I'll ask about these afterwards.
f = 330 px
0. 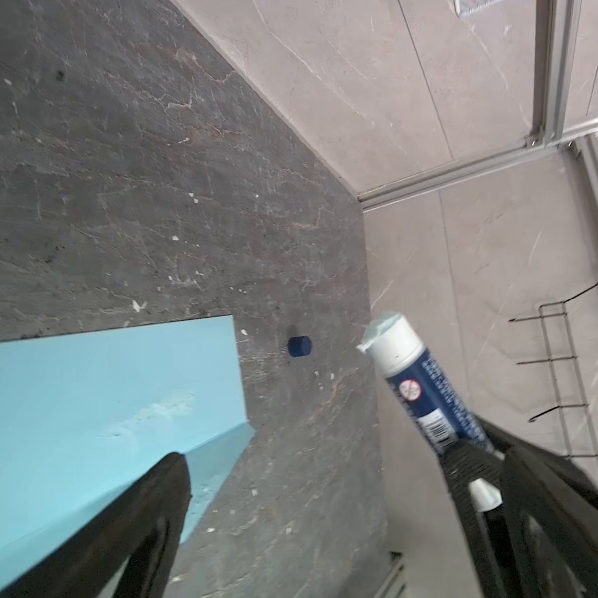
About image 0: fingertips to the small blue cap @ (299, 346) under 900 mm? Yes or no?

Yes

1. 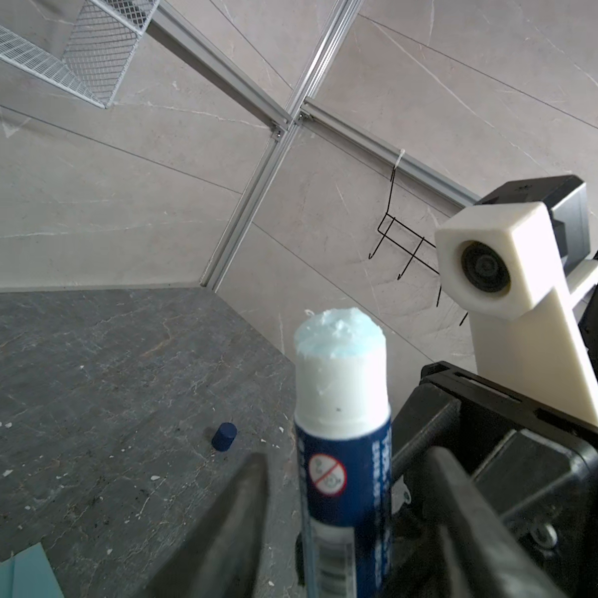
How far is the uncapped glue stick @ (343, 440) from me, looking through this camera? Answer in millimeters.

Approx. 76 mm

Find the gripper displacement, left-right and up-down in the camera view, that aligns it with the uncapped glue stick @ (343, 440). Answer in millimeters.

0 mm left and 24 mm up

